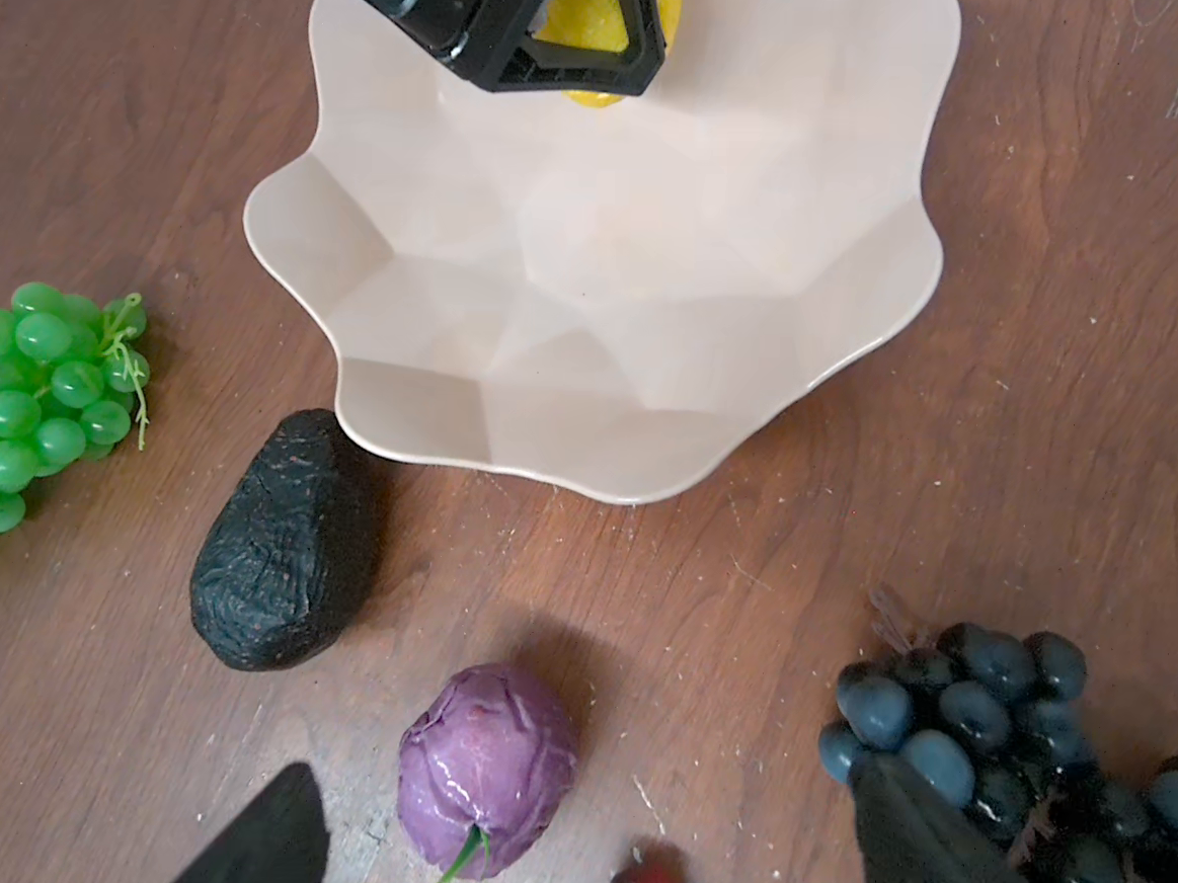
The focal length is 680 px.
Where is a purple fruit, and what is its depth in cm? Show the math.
Position in the image: (486, 770)
Edges: (418, 717), (547, 824)
Size in pixels = sqrt((547 - 418)**2 + (824 - 717)**2) = 168 px
Real size ~ 5.1 cm
Distance from the camera = focal length * real size / size in pixels = 680 * 5.1 / 168 = 20.6 cm
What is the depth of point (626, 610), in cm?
25.9
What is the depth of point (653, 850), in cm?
23.7
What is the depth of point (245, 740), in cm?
27.6
